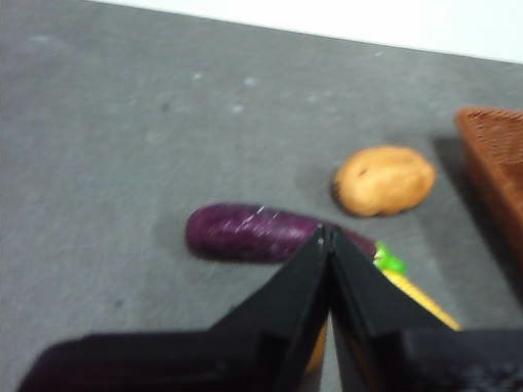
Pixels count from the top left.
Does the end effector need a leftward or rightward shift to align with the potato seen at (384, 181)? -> right
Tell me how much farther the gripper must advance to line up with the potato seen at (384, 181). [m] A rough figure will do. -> 0.26
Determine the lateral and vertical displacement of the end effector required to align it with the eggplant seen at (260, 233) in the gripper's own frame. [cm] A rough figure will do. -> 5 left, then 11 down
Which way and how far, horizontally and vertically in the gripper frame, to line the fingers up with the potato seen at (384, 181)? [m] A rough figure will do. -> 0.05 right, then 0.10 down
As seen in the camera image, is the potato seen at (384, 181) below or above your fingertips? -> above
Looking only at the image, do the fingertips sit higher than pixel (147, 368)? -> yes
